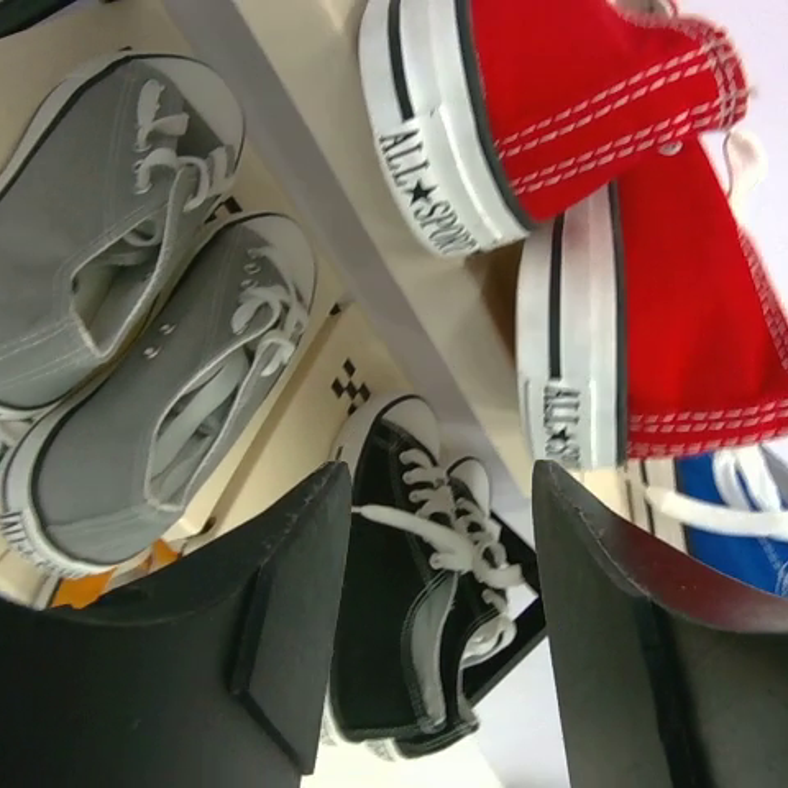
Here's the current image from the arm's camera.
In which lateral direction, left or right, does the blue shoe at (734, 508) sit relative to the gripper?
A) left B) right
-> B
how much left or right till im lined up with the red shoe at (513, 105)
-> right: 0.6 inches
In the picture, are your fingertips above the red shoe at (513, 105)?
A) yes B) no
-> B
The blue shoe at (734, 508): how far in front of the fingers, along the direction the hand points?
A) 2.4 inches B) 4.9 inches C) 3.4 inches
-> A
